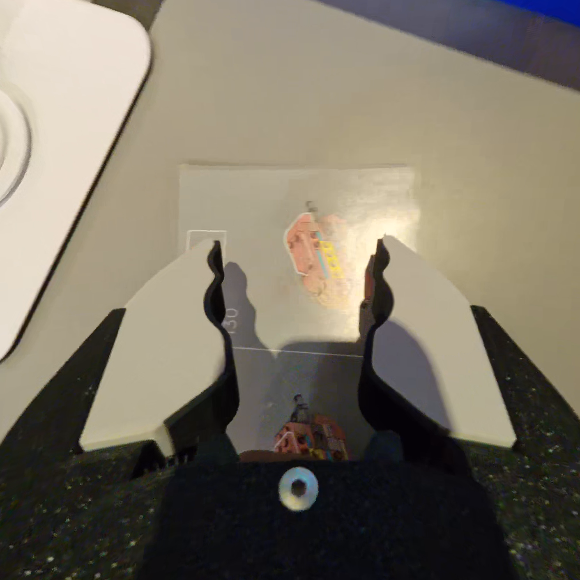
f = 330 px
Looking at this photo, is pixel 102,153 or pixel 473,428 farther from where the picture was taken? I think pixel 102,153.
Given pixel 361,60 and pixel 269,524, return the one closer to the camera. The nearer one is pixel 269,524.
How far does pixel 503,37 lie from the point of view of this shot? Looks like 6 inches.
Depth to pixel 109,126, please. That's 7 inches.
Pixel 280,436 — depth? That's 6 inches.
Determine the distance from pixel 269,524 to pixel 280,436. My estimate is 4 inches.
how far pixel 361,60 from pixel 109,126 I'd say 6 inches.
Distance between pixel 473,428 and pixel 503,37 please About 8 inches apart.
